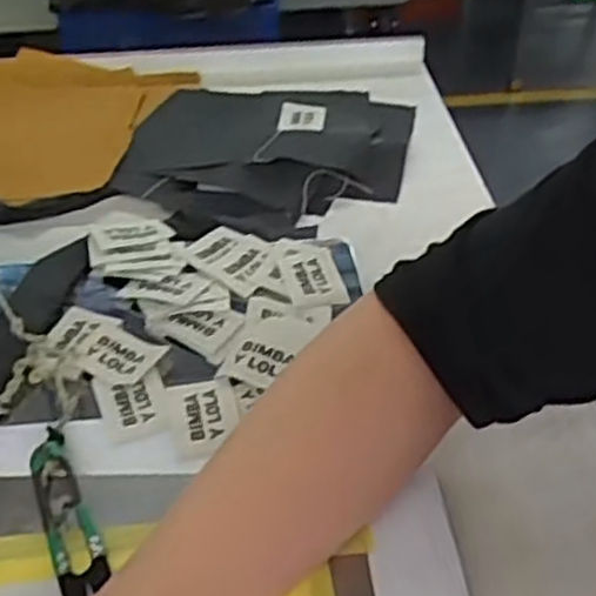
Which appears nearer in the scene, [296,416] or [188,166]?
[296,416]

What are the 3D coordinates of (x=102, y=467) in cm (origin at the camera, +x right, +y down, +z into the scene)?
(-9.4, 8.1, 42.6)

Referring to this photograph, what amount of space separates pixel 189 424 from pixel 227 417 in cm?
1.9

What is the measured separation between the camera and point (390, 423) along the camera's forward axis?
38.0 cm

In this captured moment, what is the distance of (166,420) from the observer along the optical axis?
1.480 ft

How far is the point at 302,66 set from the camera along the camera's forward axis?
2.547 feet

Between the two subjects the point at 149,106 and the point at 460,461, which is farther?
the point at 149,106

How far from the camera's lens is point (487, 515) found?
42.8cm

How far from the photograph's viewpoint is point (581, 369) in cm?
35.5

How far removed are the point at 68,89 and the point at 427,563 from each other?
0.497 m

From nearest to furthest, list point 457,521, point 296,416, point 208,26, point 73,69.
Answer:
point 296,416 < point 457,521 < point 73,69 < point 208,26

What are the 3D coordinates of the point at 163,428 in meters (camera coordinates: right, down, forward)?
(-0.068, 0.066, 0.447)

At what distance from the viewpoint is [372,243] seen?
632 mm

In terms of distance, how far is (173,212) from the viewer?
613 millimetres

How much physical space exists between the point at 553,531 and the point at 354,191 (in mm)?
305

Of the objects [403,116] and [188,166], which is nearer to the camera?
[188,166]

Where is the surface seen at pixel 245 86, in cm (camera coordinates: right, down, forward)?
(-4.7, -18.7, 76.9)

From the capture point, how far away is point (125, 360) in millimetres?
480

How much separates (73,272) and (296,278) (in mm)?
137

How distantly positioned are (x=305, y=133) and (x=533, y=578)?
0.392m

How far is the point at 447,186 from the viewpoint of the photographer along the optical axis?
66.8cm

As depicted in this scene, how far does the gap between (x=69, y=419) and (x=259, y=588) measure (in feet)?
0.479

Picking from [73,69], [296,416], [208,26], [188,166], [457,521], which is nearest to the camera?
[296,416]
